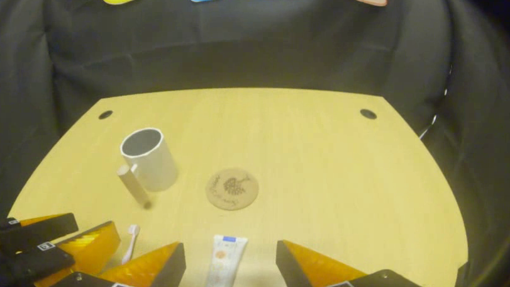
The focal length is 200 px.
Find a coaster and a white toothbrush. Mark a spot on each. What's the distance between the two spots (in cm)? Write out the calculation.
Coaster: at (231, 189), depth ≈ 35.6 cm
White toothbrush: at (133, 230), depth ≈ 28.5 cm
Difference across the image ≈ 17.7 cm
Depth difference = 35.6 − 28.5 = 7.1 cm
Total distance = √(difference across the image² + depth difference²) = √(17.7² + 7.1²) = 19.1 cm
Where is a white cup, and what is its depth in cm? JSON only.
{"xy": [155, 177], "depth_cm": 33.4}
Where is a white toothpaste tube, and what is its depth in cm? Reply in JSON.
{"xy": [228, 246], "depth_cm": 26.2}
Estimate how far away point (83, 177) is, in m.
0.382
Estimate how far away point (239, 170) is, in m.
0.389
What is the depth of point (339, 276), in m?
0.083
